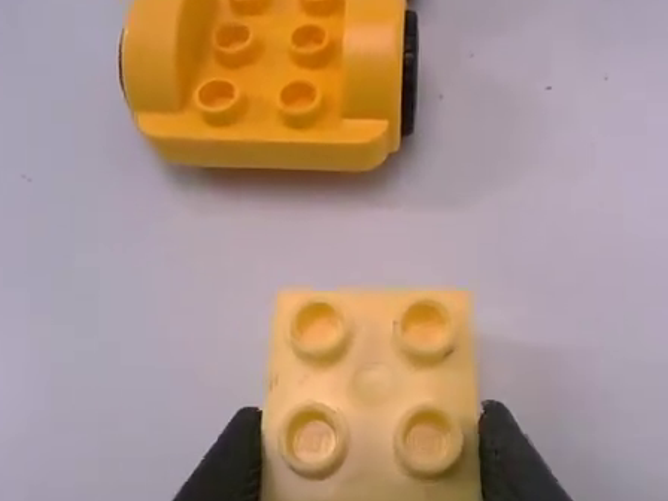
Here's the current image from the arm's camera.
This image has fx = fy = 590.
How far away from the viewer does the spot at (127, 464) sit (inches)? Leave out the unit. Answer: 4.2
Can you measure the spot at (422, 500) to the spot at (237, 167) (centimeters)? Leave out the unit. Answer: 8.4
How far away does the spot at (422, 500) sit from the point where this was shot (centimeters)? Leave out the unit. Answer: 8.0
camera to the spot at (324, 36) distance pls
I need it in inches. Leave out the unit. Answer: 4.8
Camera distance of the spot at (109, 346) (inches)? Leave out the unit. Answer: 4.6
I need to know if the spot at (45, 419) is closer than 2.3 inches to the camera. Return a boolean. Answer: False
